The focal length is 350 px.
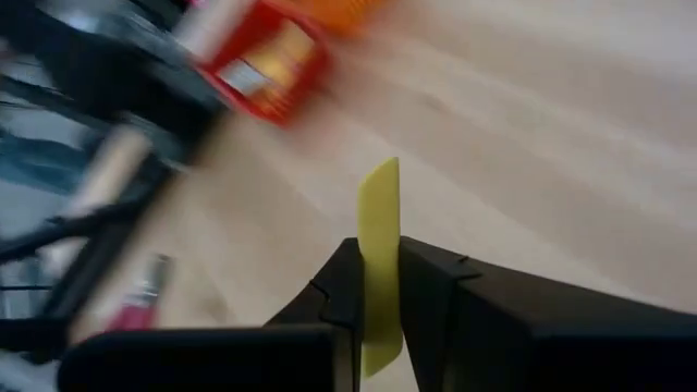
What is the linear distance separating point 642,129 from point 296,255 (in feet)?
0.970

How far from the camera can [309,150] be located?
38.2 cm

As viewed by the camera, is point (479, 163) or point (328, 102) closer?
point (479, 163)

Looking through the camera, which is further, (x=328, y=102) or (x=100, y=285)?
(x=100, y=285)

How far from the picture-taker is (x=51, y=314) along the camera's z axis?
1.656 ft

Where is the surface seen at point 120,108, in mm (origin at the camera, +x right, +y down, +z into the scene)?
(-254, -96, 394)

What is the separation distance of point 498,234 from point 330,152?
0.181m

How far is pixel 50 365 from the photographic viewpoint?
1.589 feet

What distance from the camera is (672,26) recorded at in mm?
251

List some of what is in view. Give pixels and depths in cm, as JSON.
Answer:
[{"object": "small yellow block", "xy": [379, 261], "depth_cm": 9.3}]

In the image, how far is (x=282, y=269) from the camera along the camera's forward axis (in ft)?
1.164

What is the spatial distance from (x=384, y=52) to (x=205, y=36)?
32.9cm

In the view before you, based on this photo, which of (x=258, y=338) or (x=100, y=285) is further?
(x=100, y=285)

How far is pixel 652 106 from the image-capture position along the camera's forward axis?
24.3 centimetres

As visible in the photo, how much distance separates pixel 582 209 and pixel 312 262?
226 mm

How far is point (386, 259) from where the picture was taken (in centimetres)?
9.3

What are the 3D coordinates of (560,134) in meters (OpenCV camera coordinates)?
(0.162, -0.045, 0.266)

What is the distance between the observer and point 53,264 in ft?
1.857
